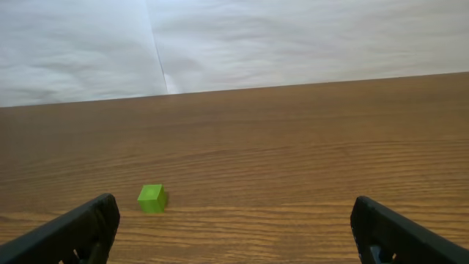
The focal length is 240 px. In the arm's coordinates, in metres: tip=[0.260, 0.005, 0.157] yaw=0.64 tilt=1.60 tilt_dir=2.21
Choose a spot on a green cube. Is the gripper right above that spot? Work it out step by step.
Green cube: pixel (152, 198)
Where the gripper would land: below the picture
Error right in the picture ≈ -0.130 m
Error up in the picture ≈ 0.139 m
Picture right, in the arm's axes = (cos(yaw), sin(yaw)) = (cos(0.64), sin(0.64)) = (0.802, 0.597)
Picture up, in the arm's axes = (-sin(yaw), cos(yaw)) = (-0.597, 0.802)
Move = error right × picture right + error up × picture up = -0.130 × (0.802, 0.597) + 0.139 × (-0.597, 0.802) = (-0.187, 0.034) m
Target = tip + move = (0.260, 0.005) + (-0.187, 0.034) = (0.073, 0.039) m
Length of the move = √((-0.187)² + 0.034²) = 0.190 m
Lined up (within 0.02 m)? 0.190 ≥ 0.02, so no
